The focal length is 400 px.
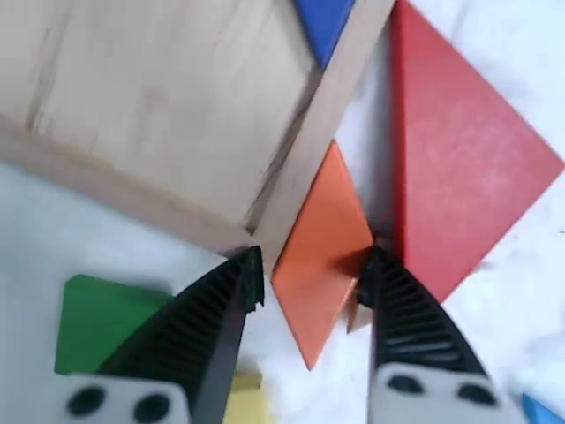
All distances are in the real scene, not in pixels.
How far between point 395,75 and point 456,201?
0.134ft

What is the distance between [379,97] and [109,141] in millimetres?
83

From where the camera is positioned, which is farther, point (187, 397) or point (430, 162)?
point (430, 162)

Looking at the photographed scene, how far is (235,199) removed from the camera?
12.5 centimetres

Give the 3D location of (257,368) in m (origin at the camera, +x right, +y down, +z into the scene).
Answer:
(-0.012, 0.055, 0.140)

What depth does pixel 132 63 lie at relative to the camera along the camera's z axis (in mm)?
118

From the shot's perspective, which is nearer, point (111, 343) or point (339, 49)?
point (339, 49)

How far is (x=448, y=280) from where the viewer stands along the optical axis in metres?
0.119

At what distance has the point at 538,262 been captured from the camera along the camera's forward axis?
5.11 inches

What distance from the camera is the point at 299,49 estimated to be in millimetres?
116

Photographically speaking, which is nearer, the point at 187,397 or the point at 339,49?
the point at 187,397

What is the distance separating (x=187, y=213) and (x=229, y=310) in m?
0.037

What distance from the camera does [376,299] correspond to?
10.4 cm

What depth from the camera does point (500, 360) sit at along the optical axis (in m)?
0.137

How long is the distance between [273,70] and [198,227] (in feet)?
0.173

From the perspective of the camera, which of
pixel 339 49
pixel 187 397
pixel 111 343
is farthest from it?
pixel 111 343

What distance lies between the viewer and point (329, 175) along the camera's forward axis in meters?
0.118

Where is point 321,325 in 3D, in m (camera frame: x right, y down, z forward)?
(0.010, 0.037, 0.129)

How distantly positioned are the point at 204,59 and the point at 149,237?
0.059 meters

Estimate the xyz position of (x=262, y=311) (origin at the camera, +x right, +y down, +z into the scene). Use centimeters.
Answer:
(-1.0, 3.4, 13.5)

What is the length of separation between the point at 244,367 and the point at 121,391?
0.069 meters

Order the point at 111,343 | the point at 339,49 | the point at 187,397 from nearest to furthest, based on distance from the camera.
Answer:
the point at 187,397 → the point at 339,49 → the point at 111,343

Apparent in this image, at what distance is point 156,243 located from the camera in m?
0.132
